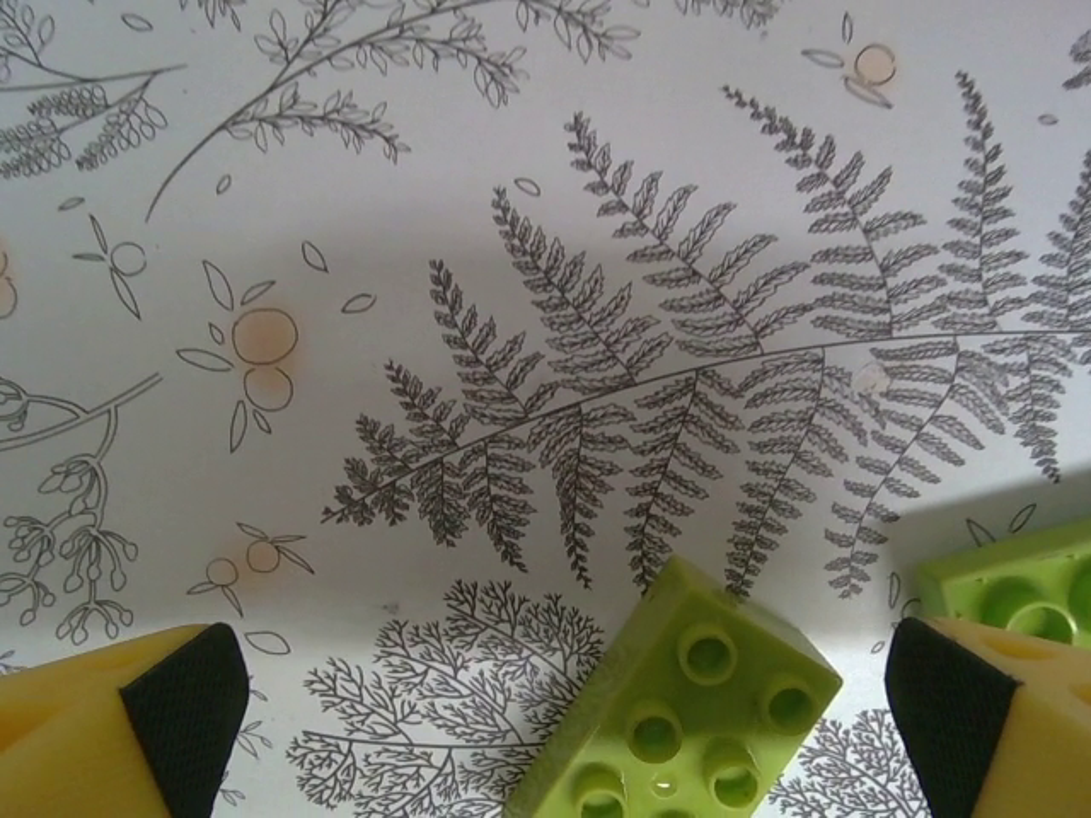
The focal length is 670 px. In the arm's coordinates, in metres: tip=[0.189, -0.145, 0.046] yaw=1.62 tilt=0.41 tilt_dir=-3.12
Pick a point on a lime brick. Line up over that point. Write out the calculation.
Lime brick: at (682, 699)
Going straight down, the gripper lands at: (560, 577)
Offset right in the image: about 0.021 m
Offset up in the image: about -0.018 m
Image right, in the arm's axes = (cos(yaw), sin(yaw)) = (cos(1.62), sin(1.62)) = (-0.049, 0.999)
Image up, in the arm's axes = (-sin(yaw), cos(yaw)) = (-0.999, -0.049)
Move = offset right * image right + offset up * image up = 0.021 * (-0.049, 0.999) + (-0.018) * (-0.999, -0.049) = (0.017, 0.022) m
Target = tip + move = (0.189, -0.145) + (0.017, 0.022) = (0.206, -0.123) m
Distance to move = sqrt(0.017^2 + 0.022^2) = 0.028 m
Lined up before moving (within 0.02 m)? 0.028 >= 0.02, so no
